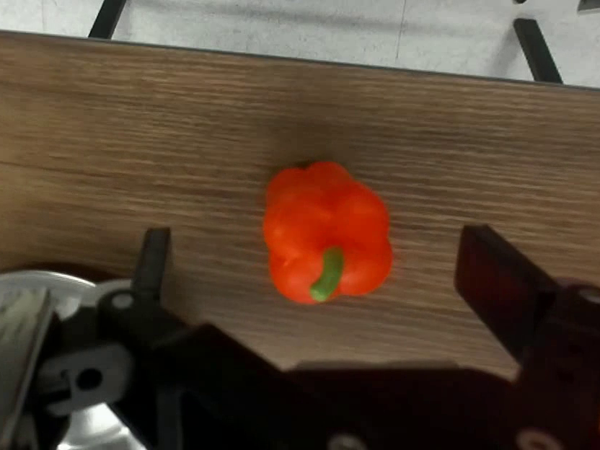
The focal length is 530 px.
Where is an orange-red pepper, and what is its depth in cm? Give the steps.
Pixel: (324, 219)
Endpoints: (264, 240), (389, 221)
Size in pixels = √((389 - 264)² + (240 - 221)²) = 126 px
True size ≈ 4.5 cm
Depth = focal length · true size / size in pixels = 530 · 4.5 / 126 = 18.9 cm
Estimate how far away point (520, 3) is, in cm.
85.8
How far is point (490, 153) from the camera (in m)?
0.229
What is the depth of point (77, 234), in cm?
25.7
